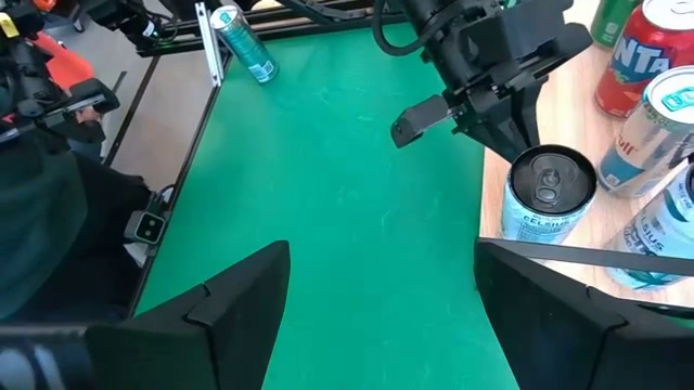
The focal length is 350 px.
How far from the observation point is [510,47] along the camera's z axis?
24.1 cm

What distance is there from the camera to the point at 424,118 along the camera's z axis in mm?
268

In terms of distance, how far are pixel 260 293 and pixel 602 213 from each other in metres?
0.40

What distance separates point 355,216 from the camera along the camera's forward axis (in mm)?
499

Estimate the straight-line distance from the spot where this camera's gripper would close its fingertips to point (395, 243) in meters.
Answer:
0.36

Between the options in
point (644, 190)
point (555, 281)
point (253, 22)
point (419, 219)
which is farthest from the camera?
point (253, 22)

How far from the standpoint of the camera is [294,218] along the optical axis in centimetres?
52.8

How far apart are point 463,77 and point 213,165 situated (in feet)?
1.58

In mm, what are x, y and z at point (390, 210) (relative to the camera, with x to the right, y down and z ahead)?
(55, 21, 486)

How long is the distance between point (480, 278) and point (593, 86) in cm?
43.2

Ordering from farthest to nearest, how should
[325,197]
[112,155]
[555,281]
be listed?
1. [112,155]
2. [325,197]
3. [555,281]

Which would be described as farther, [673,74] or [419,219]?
[419,219]

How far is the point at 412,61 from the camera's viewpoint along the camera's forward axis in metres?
0.58

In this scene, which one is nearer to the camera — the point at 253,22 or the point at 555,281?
the point at 555,281

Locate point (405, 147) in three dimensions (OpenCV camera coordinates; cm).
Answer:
(8.0, -7.0, 51.9)

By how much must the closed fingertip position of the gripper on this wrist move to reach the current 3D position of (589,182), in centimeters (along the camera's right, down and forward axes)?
(15.0, -2.7, 12.4)

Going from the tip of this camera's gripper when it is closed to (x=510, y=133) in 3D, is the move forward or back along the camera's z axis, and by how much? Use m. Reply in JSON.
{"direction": "forward", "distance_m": 0.190}

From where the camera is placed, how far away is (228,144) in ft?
2.09

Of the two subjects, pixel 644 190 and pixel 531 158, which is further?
pixel 644 190

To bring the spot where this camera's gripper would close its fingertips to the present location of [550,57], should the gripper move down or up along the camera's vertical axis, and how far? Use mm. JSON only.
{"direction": "up", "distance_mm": 137}

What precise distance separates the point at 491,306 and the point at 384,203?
0.40 metres

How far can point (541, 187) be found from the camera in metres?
0.24

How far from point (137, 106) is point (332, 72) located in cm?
216.5

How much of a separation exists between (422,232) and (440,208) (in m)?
0.04

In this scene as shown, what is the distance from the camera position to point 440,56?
0.30 meters

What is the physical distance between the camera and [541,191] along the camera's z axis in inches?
9.54

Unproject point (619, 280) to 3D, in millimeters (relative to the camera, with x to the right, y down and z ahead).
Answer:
(255, 81, 329)
